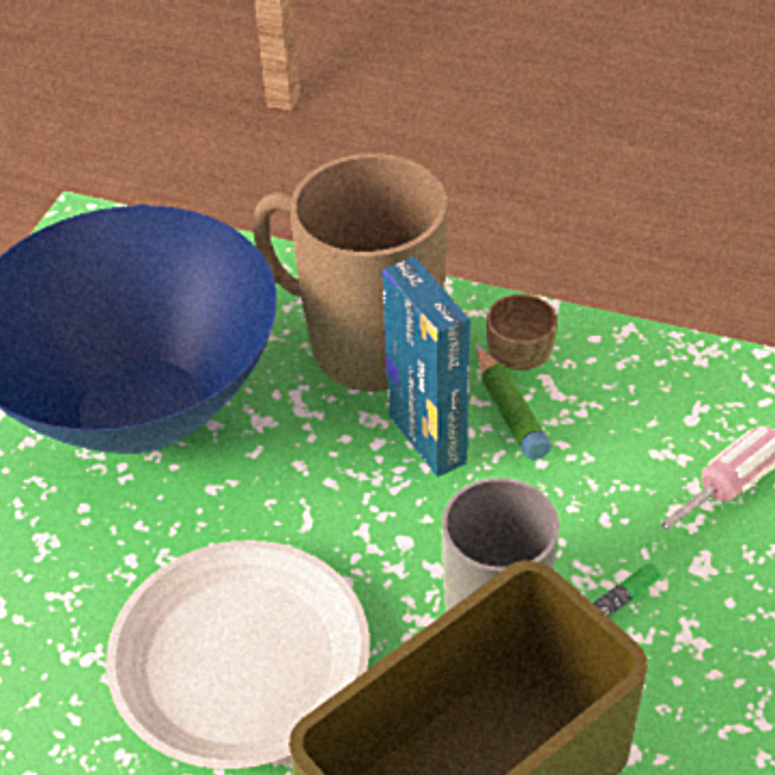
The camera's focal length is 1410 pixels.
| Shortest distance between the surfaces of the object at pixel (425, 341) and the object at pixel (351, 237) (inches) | 0.4 |
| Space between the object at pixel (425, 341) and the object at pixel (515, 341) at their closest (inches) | 2.1 |
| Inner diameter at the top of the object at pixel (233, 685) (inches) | 4.8 |
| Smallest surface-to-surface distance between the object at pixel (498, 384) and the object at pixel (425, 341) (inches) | 1.2 |
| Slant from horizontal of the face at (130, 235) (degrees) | 64 |
